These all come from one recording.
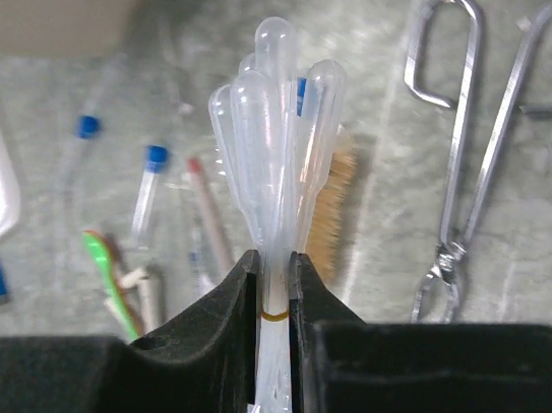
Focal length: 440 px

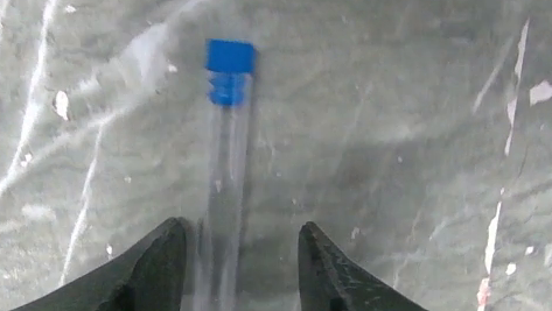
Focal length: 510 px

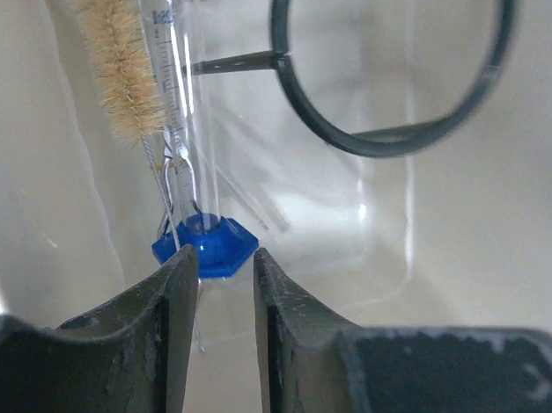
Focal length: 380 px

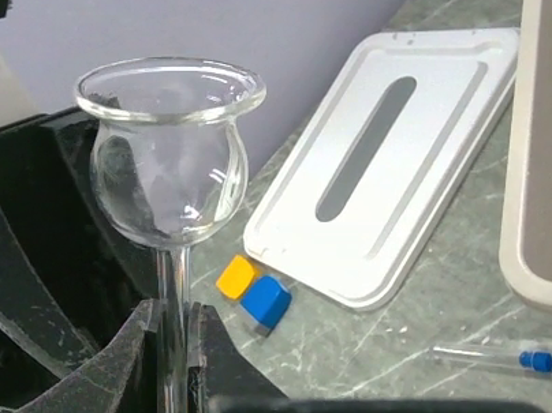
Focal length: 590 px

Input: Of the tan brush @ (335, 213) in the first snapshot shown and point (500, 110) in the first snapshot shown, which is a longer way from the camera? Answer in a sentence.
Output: My answer is the tan brush @ (335, 213) in the first snapshot shown.
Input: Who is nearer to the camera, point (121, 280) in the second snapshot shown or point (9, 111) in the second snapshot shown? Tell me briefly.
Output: Point (121, 280) in the second snapshot shown, it seems.
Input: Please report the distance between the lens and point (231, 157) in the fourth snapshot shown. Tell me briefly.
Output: Maybe 0.126 meters.
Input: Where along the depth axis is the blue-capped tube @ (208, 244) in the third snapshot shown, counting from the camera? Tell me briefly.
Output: 0.190 meters, roughly.
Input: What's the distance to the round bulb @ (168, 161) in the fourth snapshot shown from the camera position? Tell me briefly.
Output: Roughly 0.122 meters.
